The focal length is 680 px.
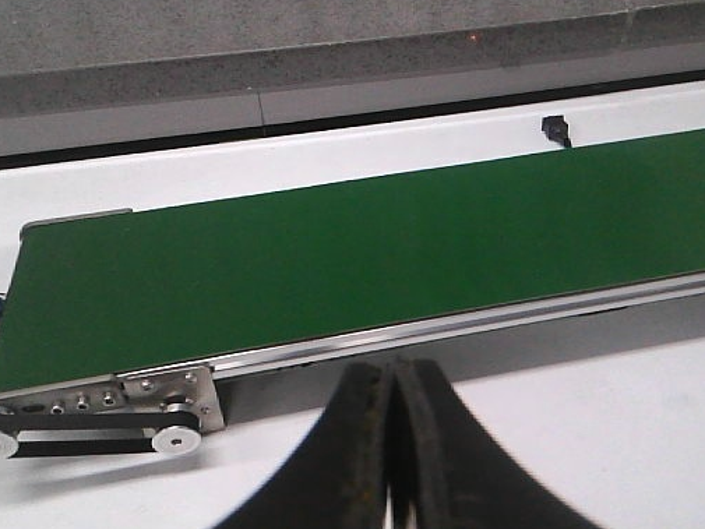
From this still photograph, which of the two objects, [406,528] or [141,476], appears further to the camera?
[141,476]

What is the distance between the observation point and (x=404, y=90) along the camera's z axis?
0.688m

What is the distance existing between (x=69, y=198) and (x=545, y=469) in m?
0.472

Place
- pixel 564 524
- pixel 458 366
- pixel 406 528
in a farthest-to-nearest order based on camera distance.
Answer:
pixel 458 366
pixel 406 528
pixel 564 524

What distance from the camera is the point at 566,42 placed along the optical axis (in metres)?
0.663

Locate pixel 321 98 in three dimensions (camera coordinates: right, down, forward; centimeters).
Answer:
(-3.0, -16.5, 68.0)

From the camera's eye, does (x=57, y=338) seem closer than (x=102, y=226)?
Yes

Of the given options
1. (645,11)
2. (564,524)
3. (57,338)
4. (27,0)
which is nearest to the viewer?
(564,524)

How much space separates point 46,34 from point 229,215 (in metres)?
0.315

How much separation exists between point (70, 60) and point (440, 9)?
348mm

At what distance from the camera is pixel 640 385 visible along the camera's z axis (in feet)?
1.504

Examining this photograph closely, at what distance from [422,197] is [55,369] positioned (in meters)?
0.267

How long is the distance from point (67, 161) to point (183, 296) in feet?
1.044

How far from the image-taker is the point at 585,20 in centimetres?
64.8

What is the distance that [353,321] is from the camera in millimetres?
424

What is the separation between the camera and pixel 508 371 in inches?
18.66

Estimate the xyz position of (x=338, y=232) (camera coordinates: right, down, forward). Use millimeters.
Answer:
(-10, -23, 483)

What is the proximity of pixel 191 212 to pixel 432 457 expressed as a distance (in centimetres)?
44.5

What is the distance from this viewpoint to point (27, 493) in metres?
0.434

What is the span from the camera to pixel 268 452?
443 mm

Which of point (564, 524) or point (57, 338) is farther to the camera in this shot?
point (57, 338)

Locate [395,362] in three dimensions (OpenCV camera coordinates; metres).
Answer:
(0.007, 0.016, 0.115)

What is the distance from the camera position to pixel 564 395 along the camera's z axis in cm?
45.8
